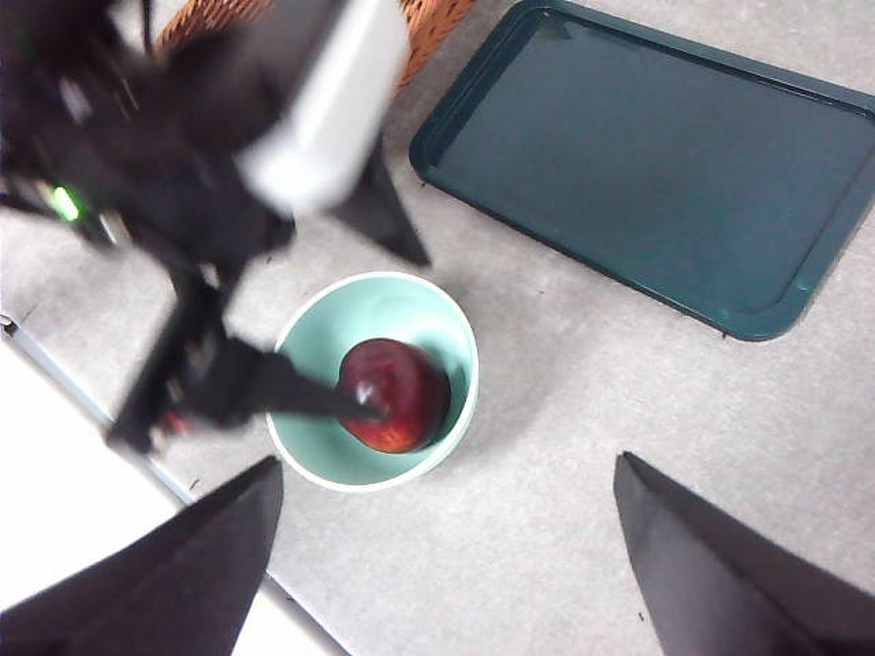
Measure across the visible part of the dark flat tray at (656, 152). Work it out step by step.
Real span ≈ 27.0 cm
Edges: (475, 55), (849, 239)
Span in pixels = √((849 − 475)² + (239 − 55)²) = 417 px
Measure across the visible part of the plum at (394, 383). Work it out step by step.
Real span ≈ 5.8 cm
Edges: (383, 452), (402, 343)
Span in pixels = √((402 − 383)² + (452 − 343)²) = 111 px
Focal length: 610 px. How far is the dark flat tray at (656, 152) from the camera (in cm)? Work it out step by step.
Distance from the camera = focal length × real span / span in pixels = 610 × 27.0 / 417 = 39.5 cm
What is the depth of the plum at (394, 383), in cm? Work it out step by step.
Distance from the camera = focal length × real span / span in pixels = 610 × 5.8 / 111 = 31.9 cm
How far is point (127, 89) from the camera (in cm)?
18.0
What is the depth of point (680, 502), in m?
0.10
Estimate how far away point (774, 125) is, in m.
0.36
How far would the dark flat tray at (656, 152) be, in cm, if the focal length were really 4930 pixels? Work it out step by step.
Distance from the camera = focal length × real span / span in pixels = 4930 × 27.0 / 417 = 319.2 cm
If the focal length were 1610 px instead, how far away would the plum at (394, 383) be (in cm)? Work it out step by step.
Distance from the camera = focal length × real span / span in pixels = 1610 × 5.8 / 111 = 84.1 cm
